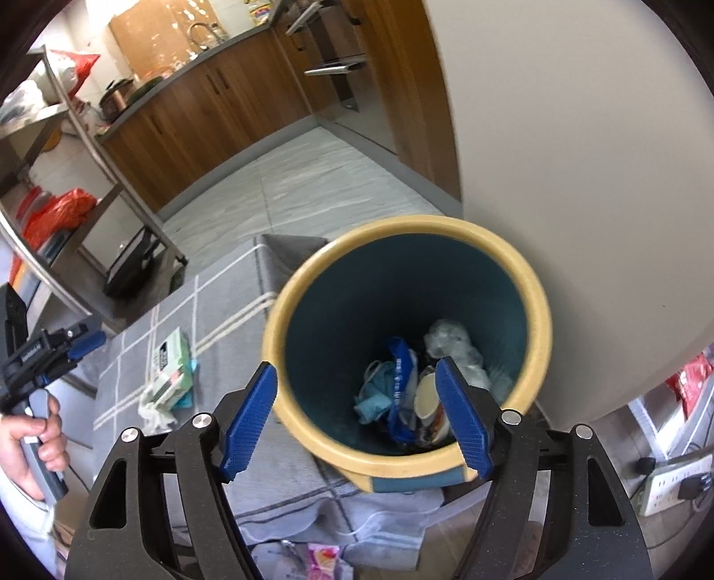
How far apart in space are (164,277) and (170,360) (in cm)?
64.4

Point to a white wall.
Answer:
(580,179)

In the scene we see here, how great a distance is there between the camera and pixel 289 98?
1275 millimetres

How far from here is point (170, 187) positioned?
1.332m

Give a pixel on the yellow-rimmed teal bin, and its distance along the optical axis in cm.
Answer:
(542, 312), 18.3 cm

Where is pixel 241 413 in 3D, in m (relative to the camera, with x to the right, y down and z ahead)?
(-0.038, 0.038, 0.078)

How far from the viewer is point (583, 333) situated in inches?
7.76

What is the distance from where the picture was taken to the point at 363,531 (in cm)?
24.8

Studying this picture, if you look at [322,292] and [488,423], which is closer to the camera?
[488,423]

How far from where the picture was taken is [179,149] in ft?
3.936

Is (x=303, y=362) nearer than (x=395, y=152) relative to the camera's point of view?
Yes

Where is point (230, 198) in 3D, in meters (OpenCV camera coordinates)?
(-0.638, -0.483, 1.207)

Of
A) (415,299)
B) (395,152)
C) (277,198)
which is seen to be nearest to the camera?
(415,299)

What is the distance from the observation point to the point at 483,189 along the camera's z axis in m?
0.259

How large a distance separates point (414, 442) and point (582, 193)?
12.91 inches

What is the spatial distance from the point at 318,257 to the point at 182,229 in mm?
1323

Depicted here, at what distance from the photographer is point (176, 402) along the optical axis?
267mm

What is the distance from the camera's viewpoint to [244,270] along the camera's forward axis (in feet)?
1.288

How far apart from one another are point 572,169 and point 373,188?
753mm
